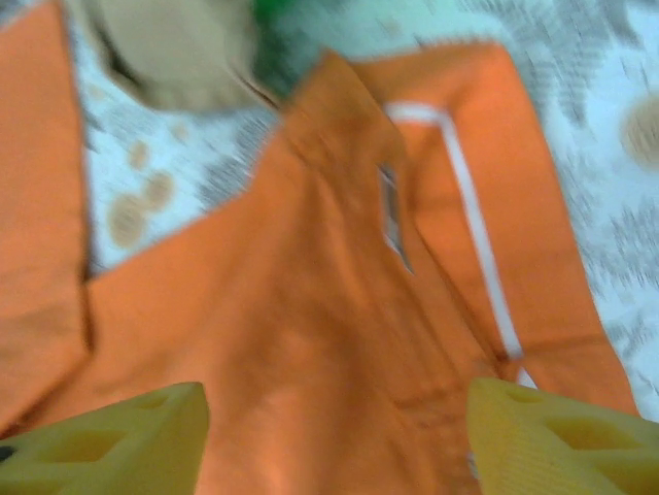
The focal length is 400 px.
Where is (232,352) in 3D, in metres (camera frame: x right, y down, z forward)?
(-0.053, 0.055, 0.211)

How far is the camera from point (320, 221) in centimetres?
22.9

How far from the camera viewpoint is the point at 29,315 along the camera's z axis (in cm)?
37.5

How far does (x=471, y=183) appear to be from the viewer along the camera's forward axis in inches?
8.72

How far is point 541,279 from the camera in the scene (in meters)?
0.21

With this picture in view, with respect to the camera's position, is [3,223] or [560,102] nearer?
[560,102]

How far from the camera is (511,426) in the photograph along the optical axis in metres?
0.07

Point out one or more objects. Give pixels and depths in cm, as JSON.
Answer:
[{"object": "orange cloth", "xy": [310, 310], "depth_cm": 22.2}]

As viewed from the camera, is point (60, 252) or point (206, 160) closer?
point (206, 160)

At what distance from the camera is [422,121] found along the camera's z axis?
0.22m

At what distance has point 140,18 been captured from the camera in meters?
0.21

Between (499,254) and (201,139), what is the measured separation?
22.5 cm

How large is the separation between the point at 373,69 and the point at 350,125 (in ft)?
0.14

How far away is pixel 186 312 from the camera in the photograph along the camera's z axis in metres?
0.30

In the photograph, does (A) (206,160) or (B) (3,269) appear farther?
(B) (3,269)

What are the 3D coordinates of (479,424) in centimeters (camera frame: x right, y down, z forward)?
(3.2, 3.8, 8.7)

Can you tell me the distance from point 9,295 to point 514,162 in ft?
1.51

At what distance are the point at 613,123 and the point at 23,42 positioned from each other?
504 mm
